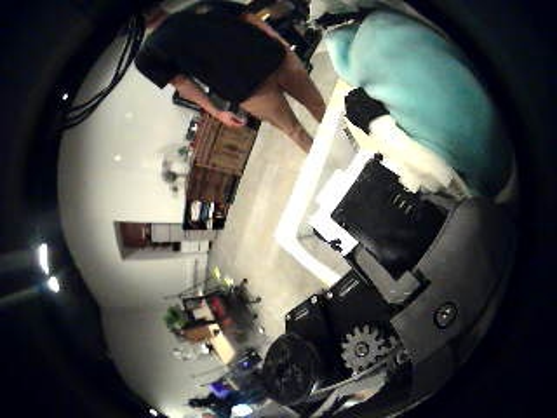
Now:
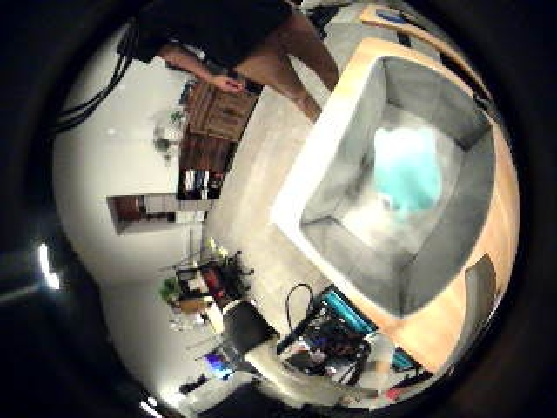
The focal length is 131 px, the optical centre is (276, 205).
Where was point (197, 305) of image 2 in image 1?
[202, 334]
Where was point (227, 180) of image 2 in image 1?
[230, 211]
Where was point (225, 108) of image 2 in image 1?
[227, 144]
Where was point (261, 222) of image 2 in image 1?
[266, 249]
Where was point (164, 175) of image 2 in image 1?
[171, 205]
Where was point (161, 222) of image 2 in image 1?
[166, 250]
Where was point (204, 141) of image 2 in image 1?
[209, 175]
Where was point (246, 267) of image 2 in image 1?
[252, 295]
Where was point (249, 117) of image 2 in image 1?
[250, 152]
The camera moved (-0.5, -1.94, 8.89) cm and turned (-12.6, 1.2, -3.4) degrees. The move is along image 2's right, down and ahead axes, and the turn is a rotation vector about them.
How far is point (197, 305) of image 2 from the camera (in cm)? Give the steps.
Match in image 1: (202, 334)
Lens distortion: too large to triangulate
Depth ≈ 181.0 cm
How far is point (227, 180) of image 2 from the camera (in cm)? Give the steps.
Match in image 1: (230, 211)
Lens distortion: small
With the camera's turn undone = (230, 211) rotated by (12.6, -1.2, 3.4) degrees = (227, 179)
Disparity in y = 179 − 180 = -1 px, too small to triangulate
Depth ≈ 219.5 cm
